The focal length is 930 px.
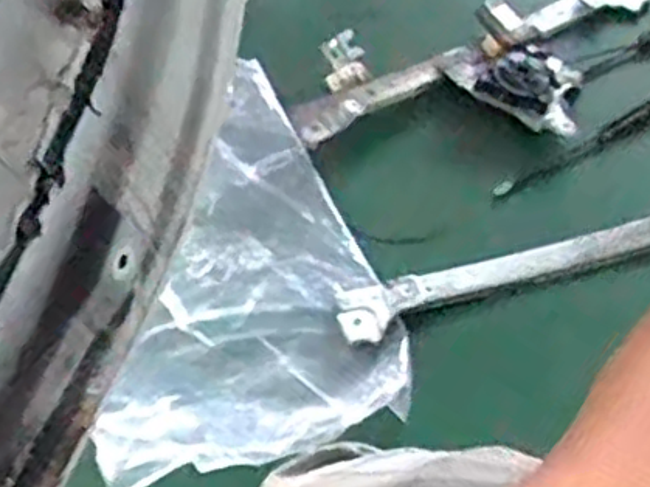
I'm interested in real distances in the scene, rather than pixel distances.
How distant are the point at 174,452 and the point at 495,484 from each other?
41.9cm

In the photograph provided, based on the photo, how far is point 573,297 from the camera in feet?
3.285

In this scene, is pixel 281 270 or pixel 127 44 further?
pixel 281 270

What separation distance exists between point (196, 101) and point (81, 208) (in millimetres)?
89

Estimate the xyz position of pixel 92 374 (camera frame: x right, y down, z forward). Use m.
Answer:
(-0.110, 0.062, 0.447)

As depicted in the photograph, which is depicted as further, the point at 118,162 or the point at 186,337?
the point at 186,337

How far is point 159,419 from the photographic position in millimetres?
918

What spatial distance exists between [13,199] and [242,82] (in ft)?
2.657

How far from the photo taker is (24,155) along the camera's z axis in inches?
15.12

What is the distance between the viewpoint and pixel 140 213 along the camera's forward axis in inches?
17.77

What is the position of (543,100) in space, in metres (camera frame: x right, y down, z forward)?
(0.257, -0.169, 1.091)

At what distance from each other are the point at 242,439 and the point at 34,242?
0.551m

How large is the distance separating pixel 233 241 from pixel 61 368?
0.635 meters

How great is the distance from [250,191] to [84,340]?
0.665 meters

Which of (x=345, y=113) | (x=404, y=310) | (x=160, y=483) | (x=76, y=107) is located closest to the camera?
(x=76, y=107)

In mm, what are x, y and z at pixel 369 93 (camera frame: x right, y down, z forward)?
(53, -176, 1102)

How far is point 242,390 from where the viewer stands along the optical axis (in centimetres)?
95.3

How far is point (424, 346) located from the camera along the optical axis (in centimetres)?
99.0

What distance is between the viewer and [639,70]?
1176mm

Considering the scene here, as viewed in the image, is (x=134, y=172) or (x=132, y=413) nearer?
(x=134, y=172)

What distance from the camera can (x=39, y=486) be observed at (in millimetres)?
423

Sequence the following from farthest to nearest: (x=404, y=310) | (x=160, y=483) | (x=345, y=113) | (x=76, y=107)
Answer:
(x=345, y=113) → (x=404, y=310) → (x=160, y=483) → (x=76, y=107)

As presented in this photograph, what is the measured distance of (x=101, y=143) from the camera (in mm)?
421
